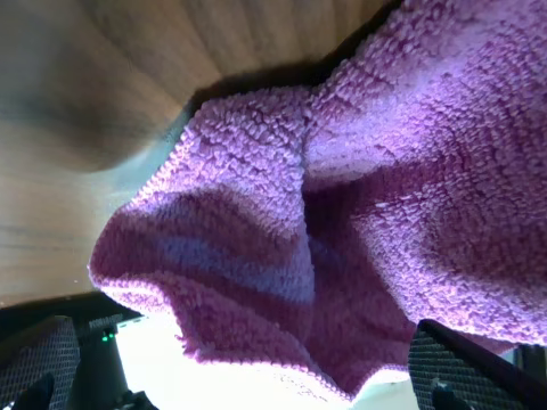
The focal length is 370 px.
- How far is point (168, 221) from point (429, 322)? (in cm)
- 6.9 cm
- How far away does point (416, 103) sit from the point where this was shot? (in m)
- 0.086 m
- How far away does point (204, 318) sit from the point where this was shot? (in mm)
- 82 mm
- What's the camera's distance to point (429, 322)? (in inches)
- 3.6 in
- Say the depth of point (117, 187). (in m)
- 0.117 m
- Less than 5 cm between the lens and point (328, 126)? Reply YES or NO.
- NO
